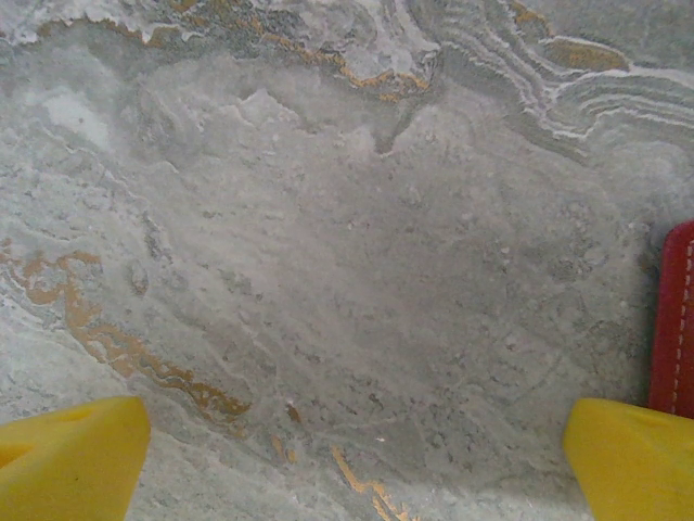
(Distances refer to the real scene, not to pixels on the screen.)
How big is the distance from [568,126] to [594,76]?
1.0cm

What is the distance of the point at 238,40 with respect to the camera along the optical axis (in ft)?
0.290

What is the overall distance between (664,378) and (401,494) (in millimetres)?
62

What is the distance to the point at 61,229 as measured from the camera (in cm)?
9.8

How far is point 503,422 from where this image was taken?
3.69 inches

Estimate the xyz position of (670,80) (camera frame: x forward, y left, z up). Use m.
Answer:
(0.081, -0.061, 0.035)

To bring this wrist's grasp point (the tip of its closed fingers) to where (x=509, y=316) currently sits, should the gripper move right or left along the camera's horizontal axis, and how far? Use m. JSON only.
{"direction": "right", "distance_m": 0.032}

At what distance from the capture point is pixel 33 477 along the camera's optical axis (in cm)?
6.2

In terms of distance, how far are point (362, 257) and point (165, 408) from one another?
0.199 ft

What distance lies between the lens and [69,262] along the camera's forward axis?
9.9 cm

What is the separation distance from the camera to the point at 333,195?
91mm

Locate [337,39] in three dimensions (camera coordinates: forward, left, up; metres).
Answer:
(0.086, 0.003, 0.045)

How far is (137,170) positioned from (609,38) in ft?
0.332

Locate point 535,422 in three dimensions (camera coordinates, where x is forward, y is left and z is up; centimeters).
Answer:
(9.3, -4.0, -3.5)

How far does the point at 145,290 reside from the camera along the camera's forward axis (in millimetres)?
98

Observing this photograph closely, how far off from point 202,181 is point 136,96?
0.024 m

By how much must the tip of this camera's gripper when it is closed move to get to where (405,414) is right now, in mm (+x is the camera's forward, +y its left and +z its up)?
(3, -11, 1)

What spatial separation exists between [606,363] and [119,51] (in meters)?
0.124

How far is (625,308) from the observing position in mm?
87

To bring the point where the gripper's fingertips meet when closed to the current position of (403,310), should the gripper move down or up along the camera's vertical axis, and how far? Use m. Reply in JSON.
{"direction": "up", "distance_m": 0.024}

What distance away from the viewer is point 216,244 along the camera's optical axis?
9.5cm

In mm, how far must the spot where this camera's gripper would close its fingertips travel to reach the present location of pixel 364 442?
8
